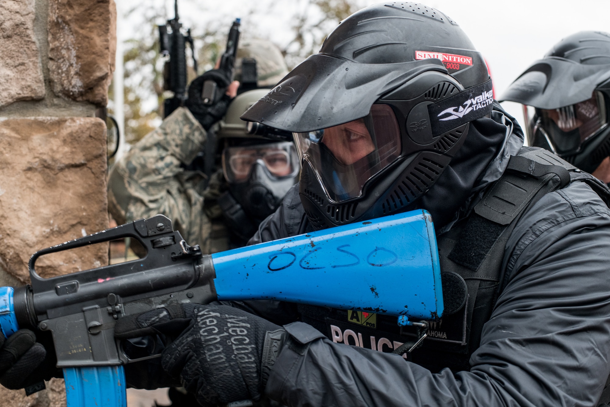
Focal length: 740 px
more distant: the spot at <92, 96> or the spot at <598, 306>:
spot at <92, 96>
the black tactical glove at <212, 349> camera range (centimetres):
82.9
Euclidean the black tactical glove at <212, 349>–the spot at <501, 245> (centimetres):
35.4
